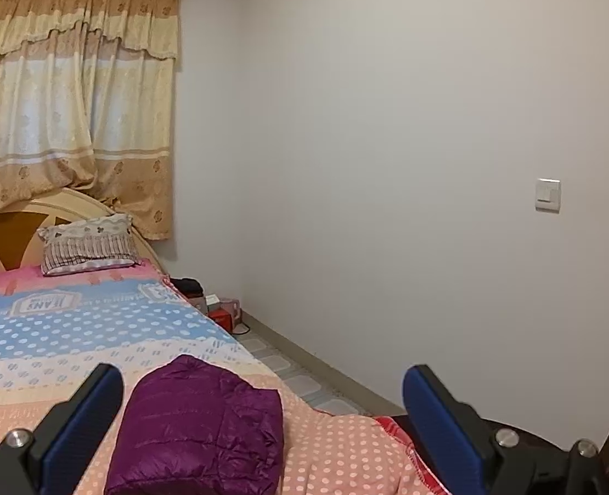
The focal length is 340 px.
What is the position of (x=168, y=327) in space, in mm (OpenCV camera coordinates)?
(-411, 241, 942)

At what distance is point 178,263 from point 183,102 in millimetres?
1136

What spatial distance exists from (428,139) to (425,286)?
1.840 feet

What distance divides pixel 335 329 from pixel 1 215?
6.765 ft

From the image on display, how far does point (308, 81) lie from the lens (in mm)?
1693

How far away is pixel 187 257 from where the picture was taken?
224.7cm

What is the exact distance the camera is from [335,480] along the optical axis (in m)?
0.393

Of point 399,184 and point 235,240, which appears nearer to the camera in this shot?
point 399,184

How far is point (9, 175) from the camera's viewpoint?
1.377 metres

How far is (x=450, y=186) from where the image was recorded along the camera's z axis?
3.703ft

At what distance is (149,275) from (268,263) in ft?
2.730

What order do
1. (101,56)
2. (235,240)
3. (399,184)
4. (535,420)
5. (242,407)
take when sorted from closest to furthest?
(242,407) < (535,420) < (399,184) < (101,56) < (235,240)

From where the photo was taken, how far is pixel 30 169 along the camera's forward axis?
4.796 ft

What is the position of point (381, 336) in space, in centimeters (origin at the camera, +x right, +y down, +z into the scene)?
(34.9, 39.2, 144.4)

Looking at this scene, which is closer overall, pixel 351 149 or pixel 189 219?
pixel 351 149

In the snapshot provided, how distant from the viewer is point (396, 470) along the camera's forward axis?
40.9 cm

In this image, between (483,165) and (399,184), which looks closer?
(483,165)

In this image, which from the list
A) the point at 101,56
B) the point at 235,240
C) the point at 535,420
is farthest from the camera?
the point at 235,240

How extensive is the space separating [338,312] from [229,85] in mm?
1775

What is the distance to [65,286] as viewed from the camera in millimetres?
1250

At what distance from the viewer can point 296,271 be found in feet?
6.357

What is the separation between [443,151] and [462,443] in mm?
1231

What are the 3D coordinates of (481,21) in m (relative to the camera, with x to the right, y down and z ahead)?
(0.669, -0.826, 0.899)
